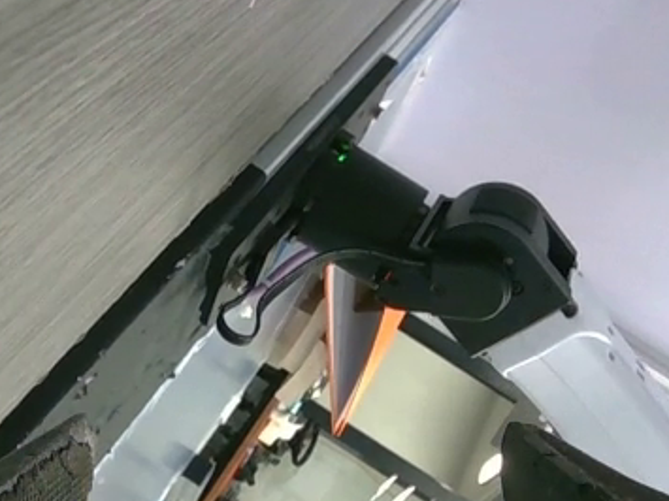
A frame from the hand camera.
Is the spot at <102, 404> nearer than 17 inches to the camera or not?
Yes.

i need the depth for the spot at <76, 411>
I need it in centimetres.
27.5 centimetres.

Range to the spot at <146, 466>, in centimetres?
50.9 centimetres.

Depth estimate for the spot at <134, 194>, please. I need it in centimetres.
20.9 centimetres.

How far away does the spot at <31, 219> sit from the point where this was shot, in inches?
6.3 inches.

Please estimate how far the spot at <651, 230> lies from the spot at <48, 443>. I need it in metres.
0.694 metres.

